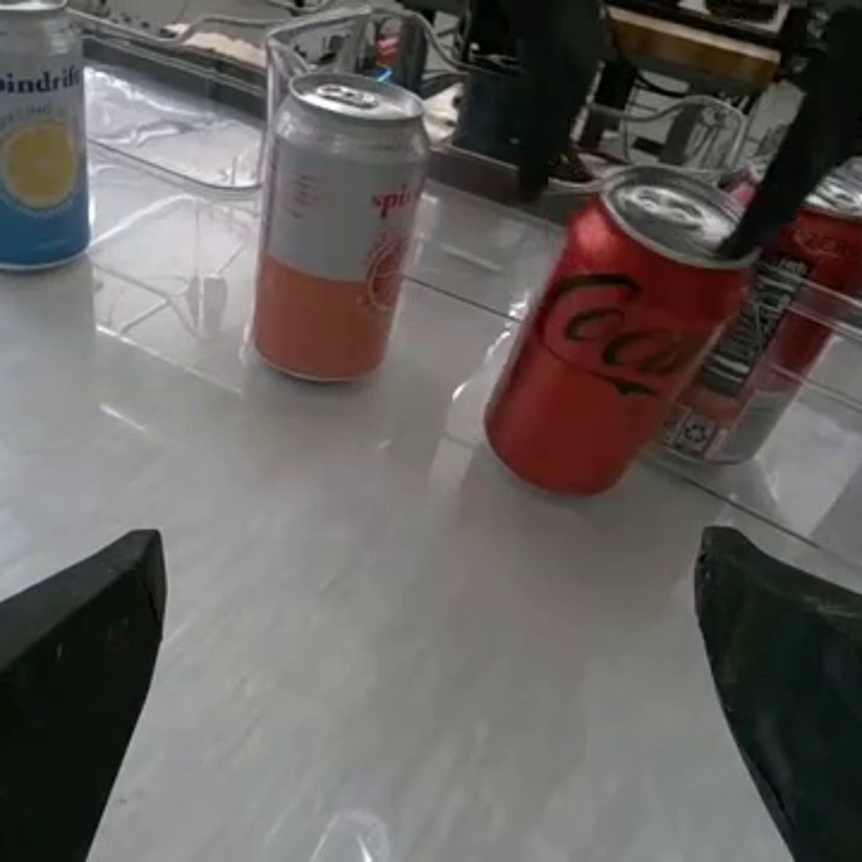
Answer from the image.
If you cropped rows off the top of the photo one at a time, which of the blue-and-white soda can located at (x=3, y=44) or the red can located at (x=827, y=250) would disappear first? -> the blue-and-white soda can
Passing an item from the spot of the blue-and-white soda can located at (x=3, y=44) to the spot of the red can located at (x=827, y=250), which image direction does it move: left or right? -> right
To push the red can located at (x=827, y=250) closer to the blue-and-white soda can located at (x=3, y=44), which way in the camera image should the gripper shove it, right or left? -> left
